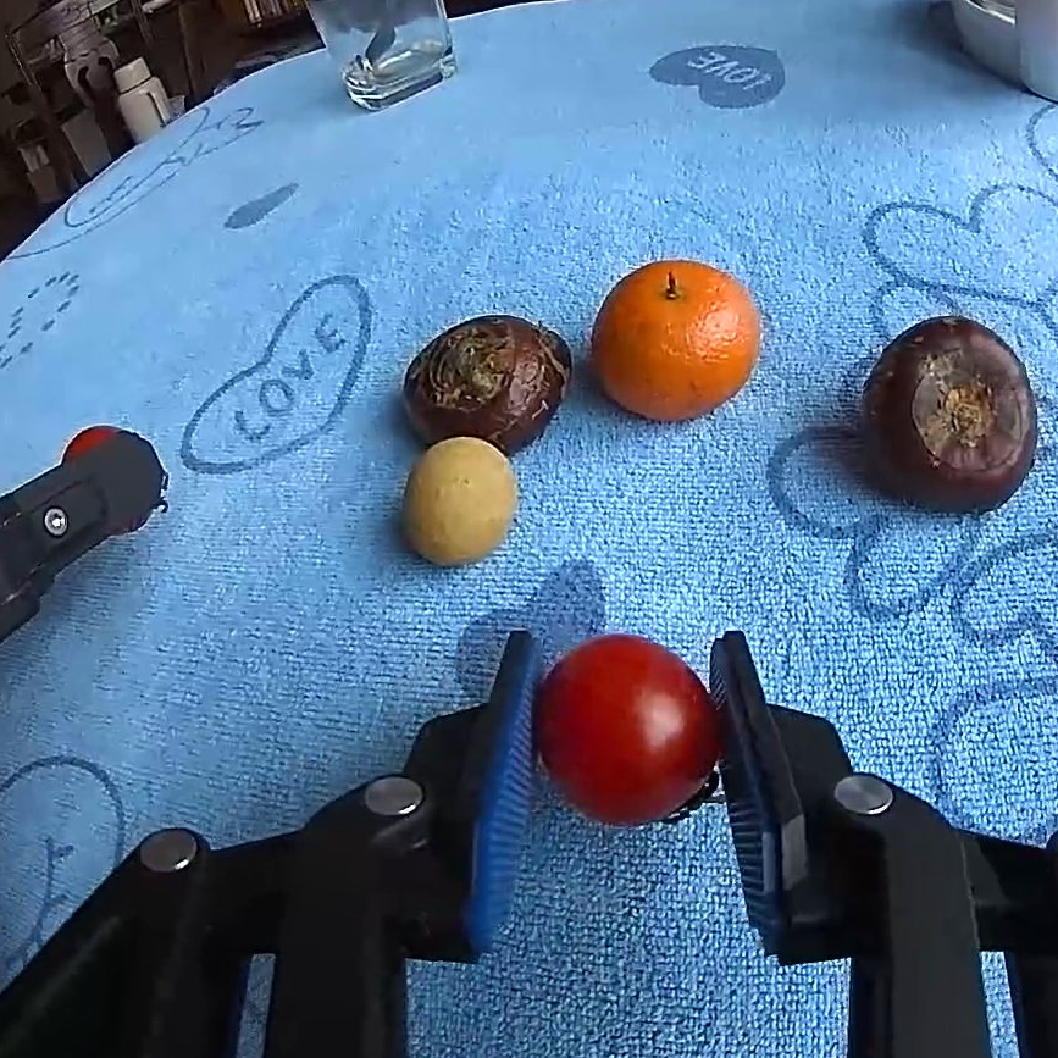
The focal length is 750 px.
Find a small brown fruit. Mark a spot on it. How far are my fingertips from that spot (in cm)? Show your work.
Where the fingertips would meet: pixel (625, 673), depth ≈ 12.9 cm
Small brown fruit: pixel (489, 381), depth ≈ 17.4 cm
Ahead = object depth − fingertip depth = 17.4 − 12.9 = 4.5 cm
Right of the fingertips ≈ -3.2 cm
Down from the fingertips ≈ -5.7 cm
Distance = √(ahead² + right² + down²) = √(4.5² + (-3.2)² + (-5.7)²) = 7.9 cm
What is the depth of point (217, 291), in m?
0.254
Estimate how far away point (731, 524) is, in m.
0.162
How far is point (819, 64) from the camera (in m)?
0.309
